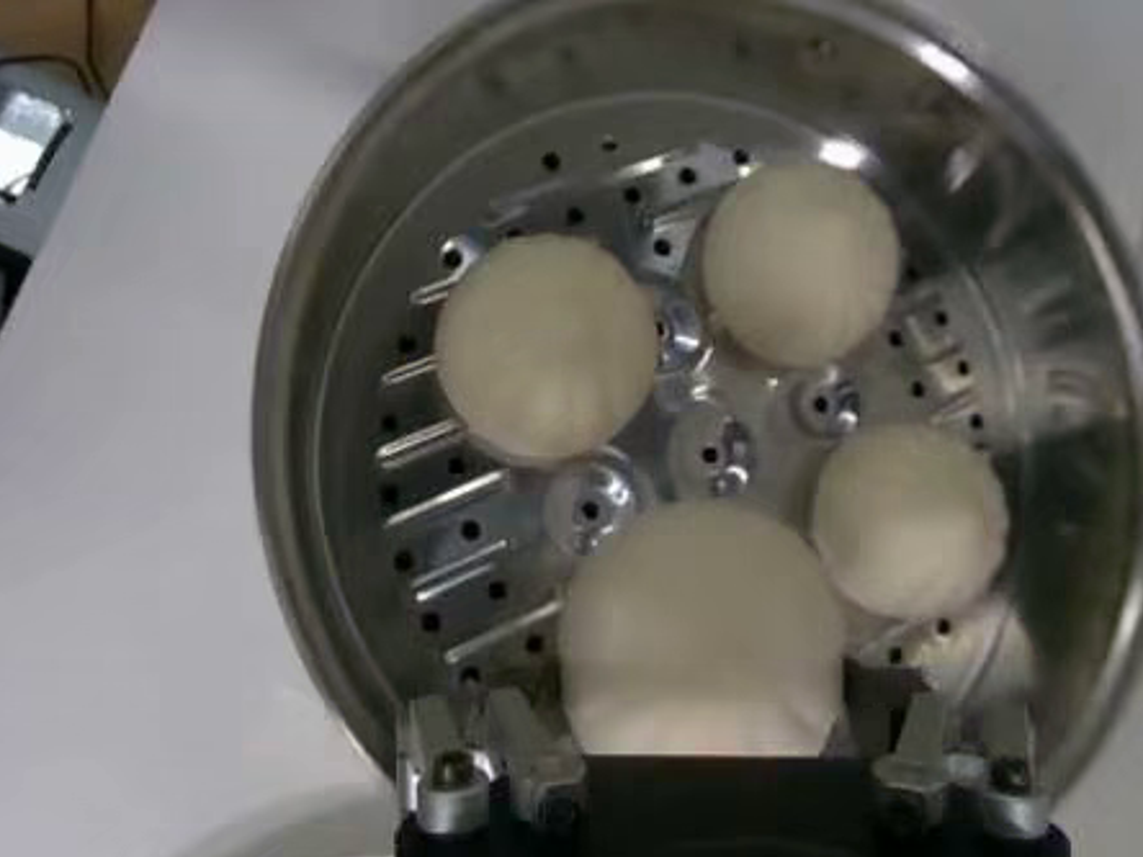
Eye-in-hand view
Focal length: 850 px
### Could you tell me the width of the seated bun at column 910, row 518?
The estimated width of the seated bun at column 910, row 518 is 6.9cm.

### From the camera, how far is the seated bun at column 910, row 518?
The z-distance from the camera to the seated bun at column 910, row 518 is 29.1cm.

